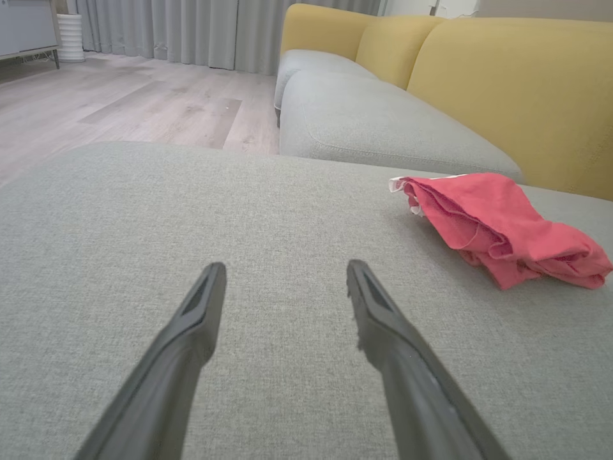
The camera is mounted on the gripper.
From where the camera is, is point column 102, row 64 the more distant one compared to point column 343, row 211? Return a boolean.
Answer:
true
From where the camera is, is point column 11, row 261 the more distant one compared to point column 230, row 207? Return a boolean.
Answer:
false
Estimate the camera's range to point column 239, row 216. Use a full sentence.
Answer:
The depth of point column 239, row 216 is 304 mm.
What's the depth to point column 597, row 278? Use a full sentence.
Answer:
The depth of point column 597, row 278 is 298 mm.
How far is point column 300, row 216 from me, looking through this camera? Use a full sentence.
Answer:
Looking through the camera, point column 300, row 216 is about 320 mm away.
